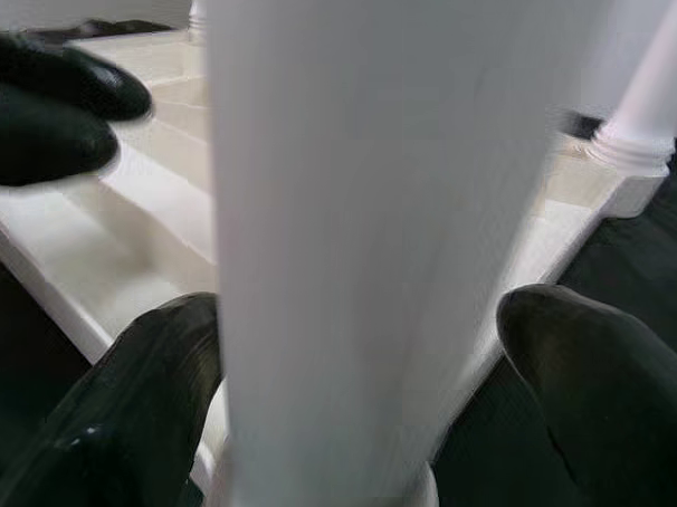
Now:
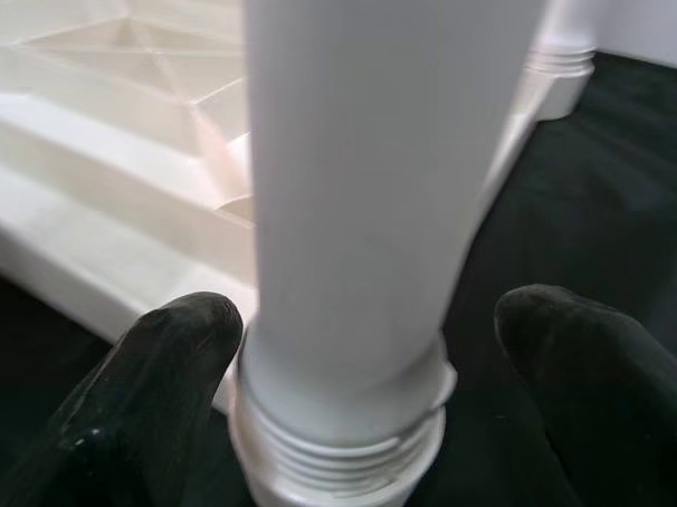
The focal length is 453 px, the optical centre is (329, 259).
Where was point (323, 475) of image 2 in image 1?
out of view
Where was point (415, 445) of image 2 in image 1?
out of view
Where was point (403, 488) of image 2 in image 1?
out of view
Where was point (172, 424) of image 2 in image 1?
on the gripper
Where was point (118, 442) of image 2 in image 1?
on the gripper
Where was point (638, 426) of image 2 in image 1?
on the gripper
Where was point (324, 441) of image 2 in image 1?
out of view
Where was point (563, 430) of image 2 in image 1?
on the gripper
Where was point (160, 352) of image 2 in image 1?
on the gripper
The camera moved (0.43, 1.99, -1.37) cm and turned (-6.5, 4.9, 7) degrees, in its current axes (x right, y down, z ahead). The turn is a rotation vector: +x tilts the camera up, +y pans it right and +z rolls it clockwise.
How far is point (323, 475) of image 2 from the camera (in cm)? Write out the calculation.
Same point in image 1: out of view, so can't triangulate
Estimated depth ≈ 8.7 cm
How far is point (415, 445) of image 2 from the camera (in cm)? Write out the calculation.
Same point in image 1: out of view, so can't triangulate
Estimated depth ≈ 9.4 cm
